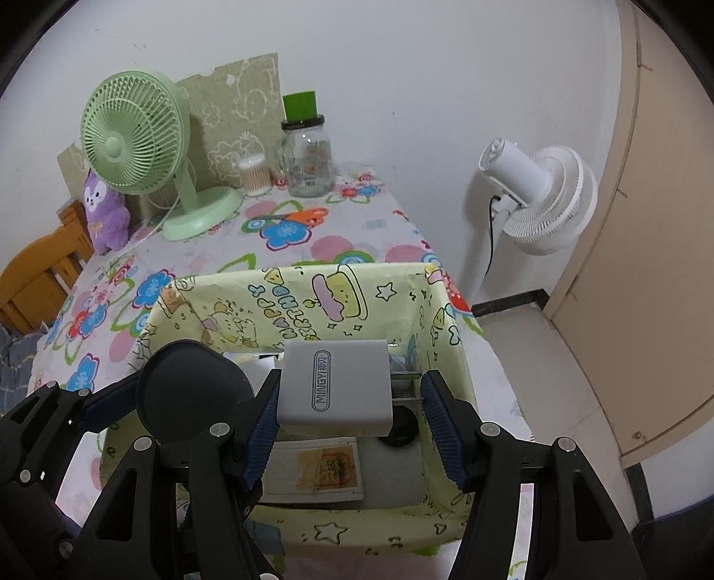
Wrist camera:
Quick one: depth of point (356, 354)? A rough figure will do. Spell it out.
eleven centimetres
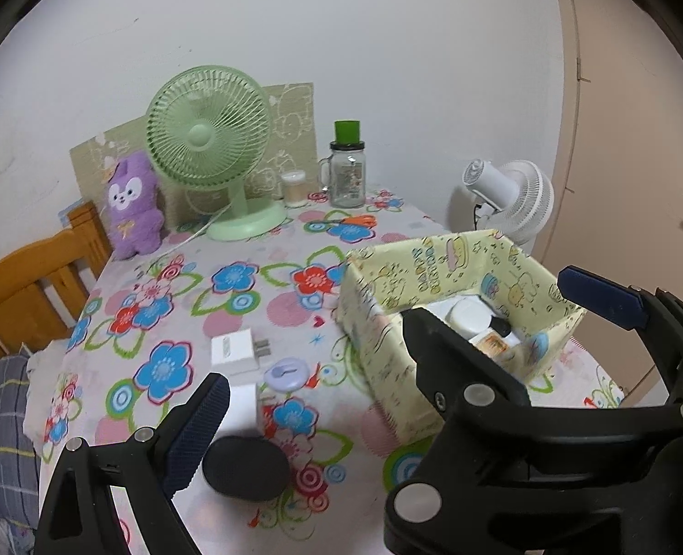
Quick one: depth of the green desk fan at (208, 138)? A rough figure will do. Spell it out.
thirty-five centimetres
